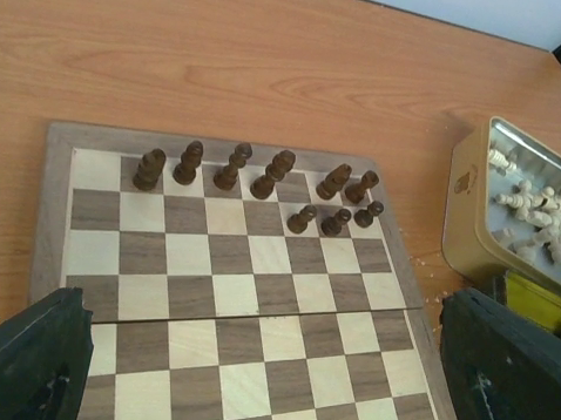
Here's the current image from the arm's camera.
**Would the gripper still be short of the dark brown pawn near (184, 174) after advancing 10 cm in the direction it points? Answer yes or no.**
Yes

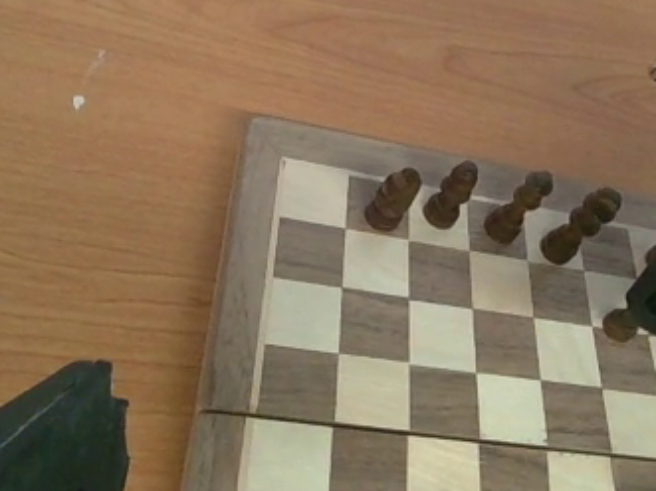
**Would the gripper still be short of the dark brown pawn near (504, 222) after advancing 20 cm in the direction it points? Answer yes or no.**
Yes

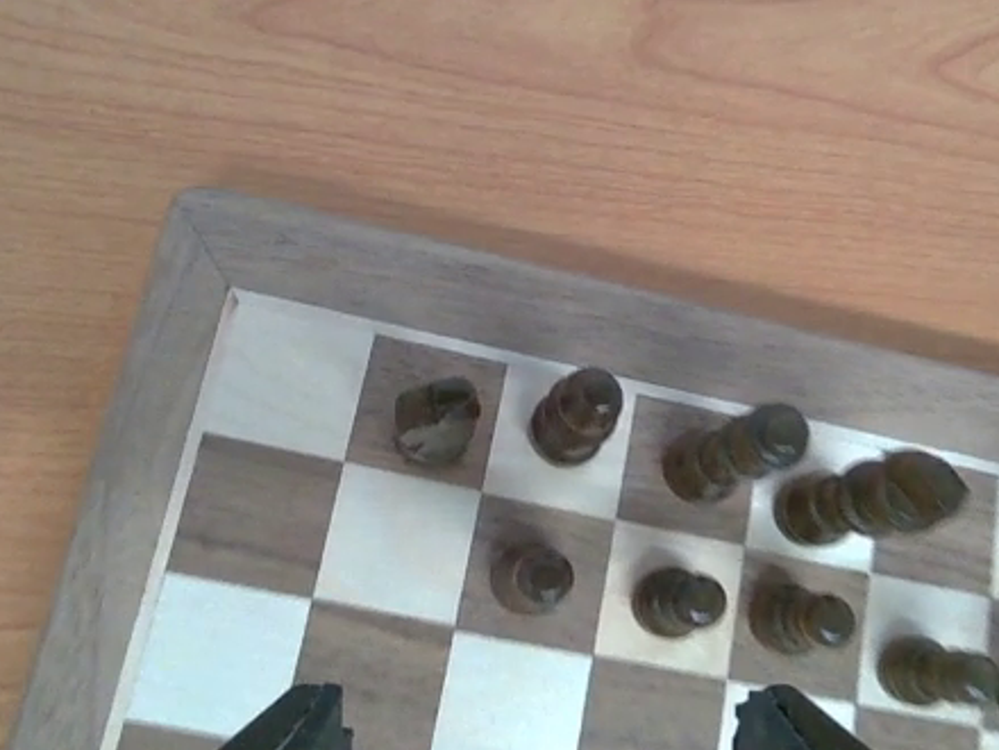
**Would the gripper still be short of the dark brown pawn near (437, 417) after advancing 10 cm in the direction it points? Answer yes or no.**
No

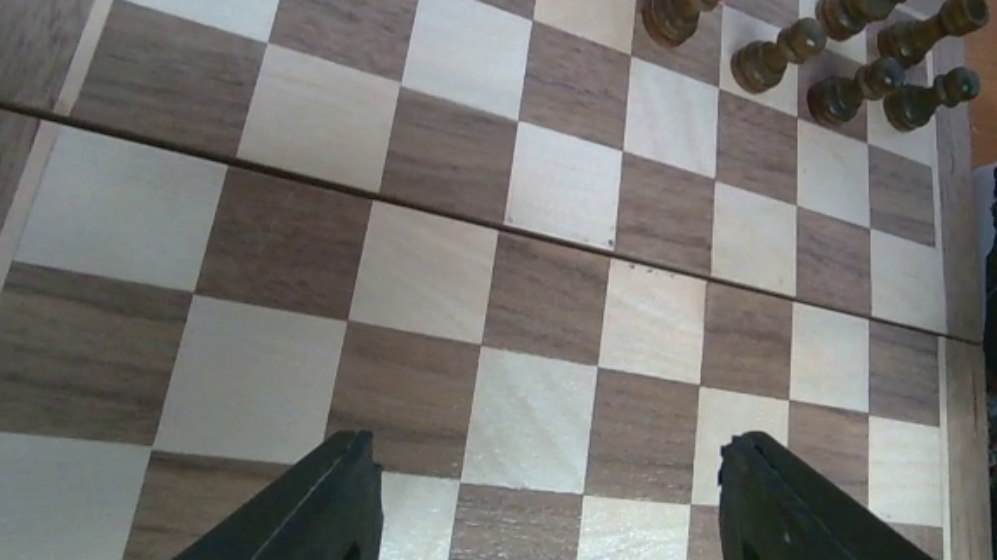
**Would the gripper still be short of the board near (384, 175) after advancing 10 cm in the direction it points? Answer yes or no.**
No

